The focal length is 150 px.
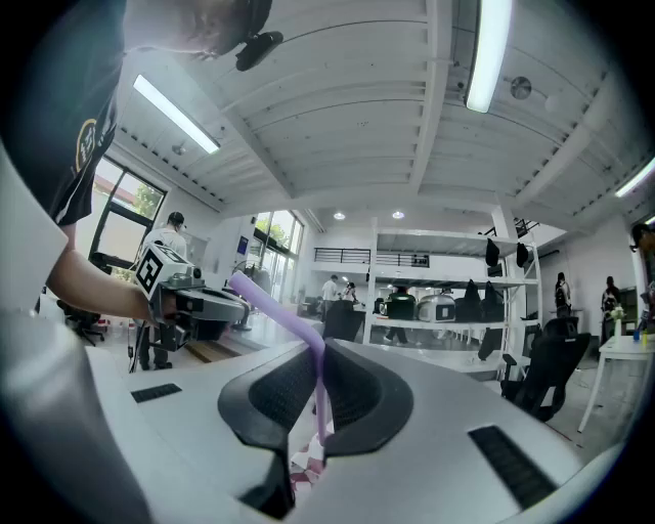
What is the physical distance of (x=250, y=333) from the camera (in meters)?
2.586

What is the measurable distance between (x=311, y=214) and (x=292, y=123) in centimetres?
484.6

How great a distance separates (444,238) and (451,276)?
0.396 m

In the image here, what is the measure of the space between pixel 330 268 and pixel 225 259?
12.895 ft

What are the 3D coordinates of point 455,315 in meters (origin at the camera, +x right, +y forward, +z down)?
(1.233, 1.186, 0.509)

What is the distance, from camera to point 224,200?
2.783 m

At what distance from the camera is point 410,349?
1552 mm

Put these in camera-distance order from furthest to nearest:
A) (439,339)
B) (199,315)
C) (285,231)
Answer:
(285,231), (439,339), (199,315)

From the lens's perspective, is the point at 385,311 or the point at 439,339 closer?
the point at 385,311

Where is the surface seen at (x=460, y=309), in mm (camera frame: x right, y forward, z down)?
(1280, 1186, 453)

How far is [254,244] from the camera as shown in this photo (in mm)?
4353

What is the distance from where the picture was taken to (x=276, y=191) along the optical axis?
8.211ft

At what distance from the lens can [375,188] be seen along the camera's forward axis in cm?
208.3

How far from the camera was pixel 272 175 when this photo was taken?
190.3 centimetres

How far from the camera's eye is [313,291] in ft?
21.313

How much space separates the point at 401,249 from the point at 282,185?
191.0 centimetres

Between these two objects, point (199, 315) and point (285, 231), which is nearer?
point (199, 315)
